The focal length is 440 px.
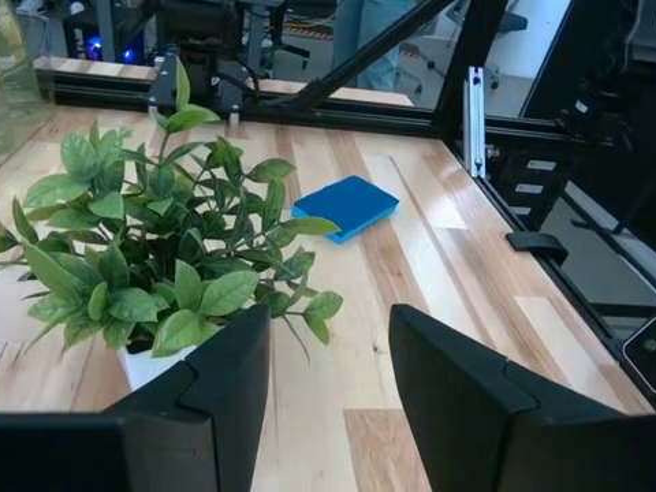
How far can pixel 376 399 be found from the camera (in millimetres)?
290

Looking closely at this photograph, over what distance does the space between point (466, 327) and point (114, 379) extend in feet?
0.86

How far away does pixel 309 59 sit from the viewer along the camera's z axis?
3.42 m

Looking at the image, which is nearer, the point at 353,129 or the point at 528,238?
the point at 528,238

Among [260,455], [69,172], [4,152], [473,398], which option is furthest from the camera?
[4,152]

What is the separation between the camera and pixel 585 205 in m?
2.43

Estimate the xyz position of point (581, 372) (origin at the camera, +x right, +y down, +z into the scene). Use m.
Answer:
(0.189, 0.095, 0.345)

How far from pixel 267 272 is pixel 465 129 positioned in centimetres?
45.4

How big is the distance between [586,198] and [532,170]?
2.08 metres

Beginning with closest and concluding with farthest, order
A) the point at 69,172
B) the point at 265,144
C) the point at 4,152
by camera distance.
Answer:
the point at 69,172, the point at 4,152, the point at 265,144

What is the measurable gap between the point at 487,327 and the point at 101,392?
0.941 feet

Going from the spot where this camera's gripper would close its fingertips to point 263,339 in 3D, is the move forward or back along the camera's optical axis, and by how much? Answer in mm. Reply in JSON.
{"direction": "back", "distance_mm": 22}

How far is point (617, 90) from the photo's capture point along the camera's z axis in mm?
650

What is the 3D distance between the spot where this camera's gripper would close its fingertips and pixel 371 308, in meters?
0.25

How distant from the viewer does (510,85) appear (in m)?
3.45

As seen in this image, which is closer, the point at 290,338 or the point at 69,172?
the point at 69,172

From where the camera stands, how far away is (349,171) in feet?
1.76

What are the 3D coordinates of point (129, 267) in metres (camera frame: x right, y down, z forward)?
(-0.087, 0.009, 0.186)

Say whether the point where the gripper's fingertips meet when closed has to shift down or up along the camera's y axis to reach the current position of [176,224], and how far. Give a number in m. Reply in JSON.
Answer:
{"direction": "up", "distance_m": 0.030}

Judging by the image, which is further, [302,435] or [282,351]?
[282,351]

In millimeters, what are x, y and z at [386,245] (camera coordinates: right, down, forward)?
(55, -1, 431)

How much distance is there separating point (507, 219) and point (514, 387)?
478 mm

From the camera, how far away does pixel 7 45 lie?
0.43m

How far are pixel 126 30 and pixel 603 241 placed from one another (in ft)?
8.02

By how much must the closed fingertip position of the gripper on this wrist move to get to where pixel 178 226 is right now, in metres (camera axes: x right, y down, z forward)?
(-0.072, -0.029, 0.095)

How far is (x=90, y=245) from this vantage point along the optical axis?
0.598ft

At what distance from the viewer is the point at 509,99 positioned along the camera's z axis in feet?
10.96
